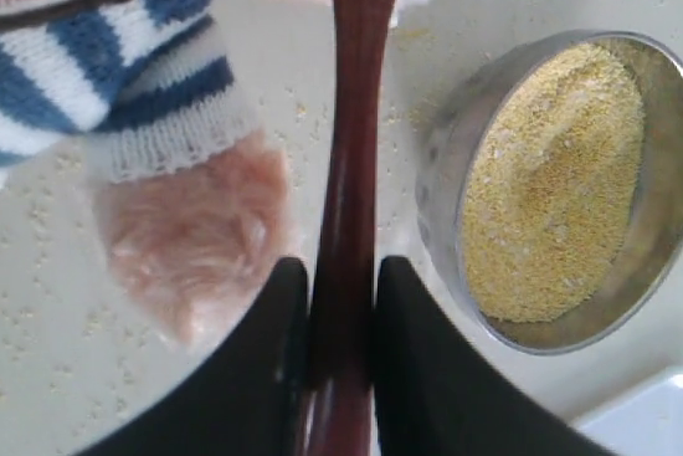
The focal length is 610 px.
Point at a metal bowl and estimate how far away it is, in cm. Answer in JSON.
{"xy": [668, 190], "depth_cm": 28.5}
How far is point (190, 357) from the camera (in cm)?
25.8
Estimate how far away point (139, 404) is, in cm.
25.2
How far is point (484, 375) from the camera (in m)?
0.078
